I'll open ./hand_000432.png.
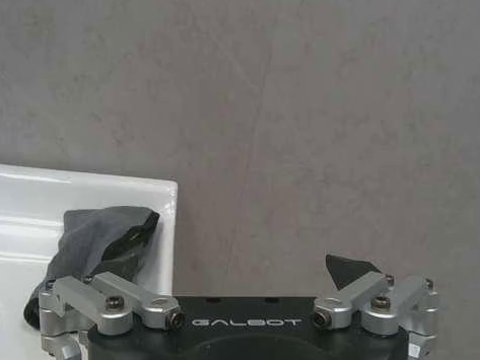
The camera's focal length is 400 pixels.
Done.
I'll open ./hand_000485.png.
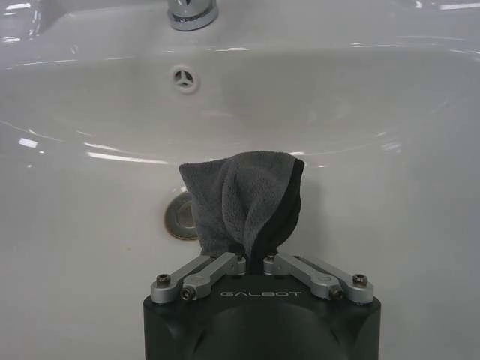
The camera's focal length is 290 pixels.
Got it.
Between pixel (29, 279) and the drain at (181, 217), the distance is 16.8 centimeters.
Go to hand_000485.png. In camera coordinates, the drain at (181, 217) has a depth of 31.0 centimeters.
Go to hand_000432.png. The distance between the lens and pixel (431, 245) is 60.9 centimeters.
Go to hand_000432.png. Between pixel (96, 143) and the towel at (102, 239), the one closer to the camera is the towel at (102, 239).
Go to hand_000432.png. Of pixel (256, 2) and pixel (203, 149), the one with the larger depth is pixel (203, 149).
